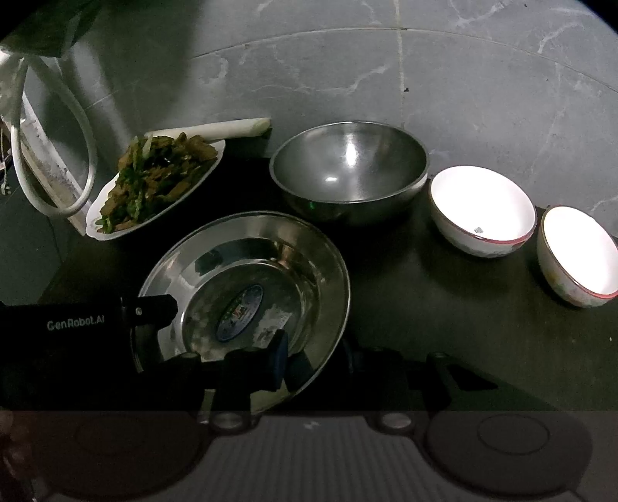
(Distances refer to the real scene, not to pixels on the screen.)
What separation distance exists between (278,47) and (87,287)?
0.324 metres

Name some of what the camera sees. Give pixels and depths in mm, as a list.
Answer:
- shiny steel plate [270,247]: 206 mm
- grey tiled wall [386,58]: 183 mm
- steel bowl [348,170]: 250 mm

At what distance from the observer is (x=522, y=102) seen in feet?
0.507

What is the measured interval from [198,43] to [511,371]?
40.8cm

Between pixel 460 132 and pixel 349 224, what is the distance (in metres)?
0.137

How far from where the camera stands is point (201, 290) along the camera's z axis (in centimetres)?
20.3

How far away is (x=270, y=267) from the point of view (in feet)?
0.667

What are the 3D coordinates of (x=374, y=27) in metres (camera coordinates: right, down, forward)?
(0.049, -0.194, 0.163)

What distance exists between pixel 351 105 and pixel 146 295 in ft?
0.788

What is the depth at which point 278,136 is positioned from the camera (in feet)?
0.982

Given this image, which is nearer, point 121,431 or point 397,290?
point 121,431

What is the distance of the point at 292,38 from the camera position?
0.194 m

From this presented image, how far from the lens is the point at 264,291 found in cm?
19.5

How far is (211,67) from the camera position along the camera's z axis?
0.797ft

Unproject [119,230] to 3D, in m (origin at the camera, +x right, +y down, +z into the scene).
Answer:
(-0.203, -0.041, 0.247)

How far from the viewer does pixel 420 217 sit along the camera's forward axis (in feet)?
0.748

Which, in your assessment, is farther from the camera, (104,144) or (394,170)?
(104,144)
